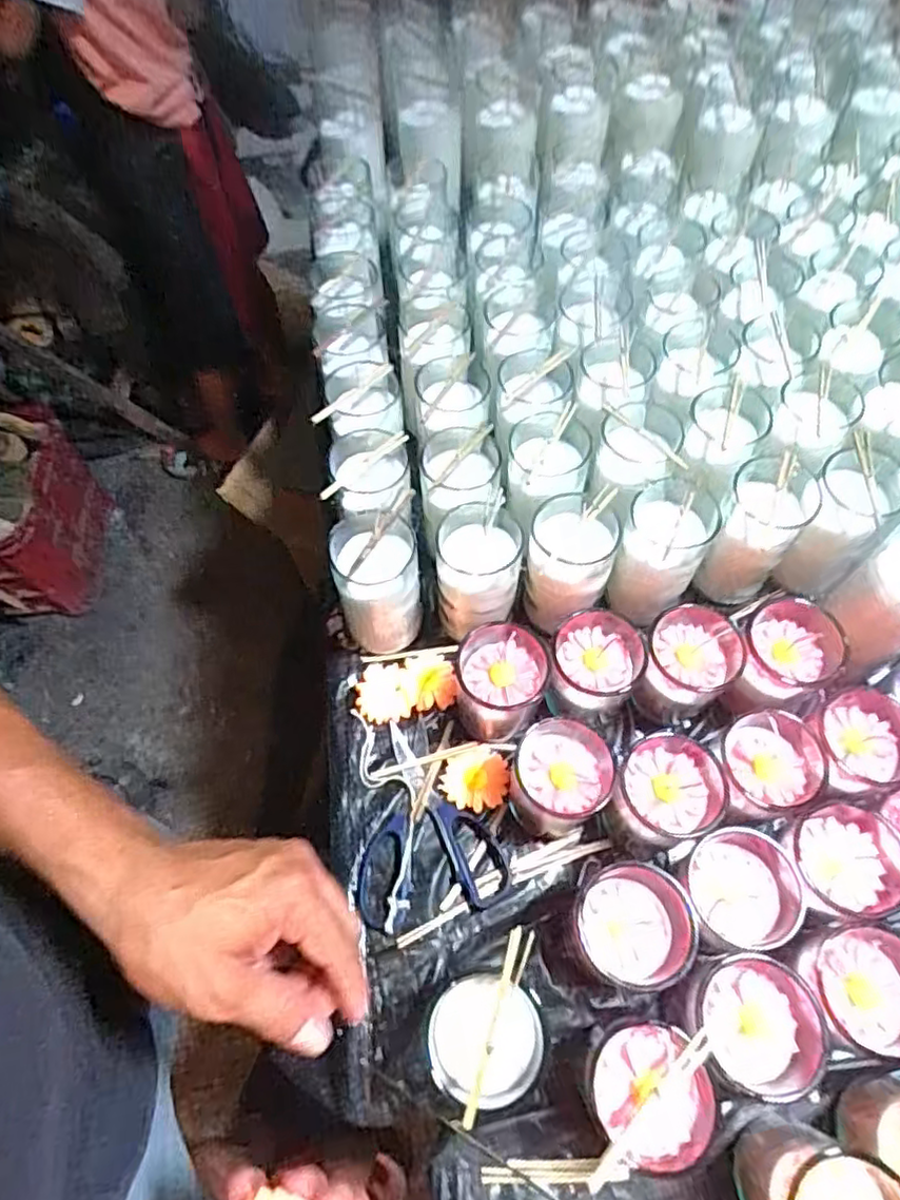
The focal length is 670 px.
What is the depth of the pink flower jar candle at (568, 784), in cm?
51.5
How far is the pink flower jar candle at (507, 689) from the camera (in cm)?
54.0
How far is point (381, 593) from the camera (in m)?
0.527
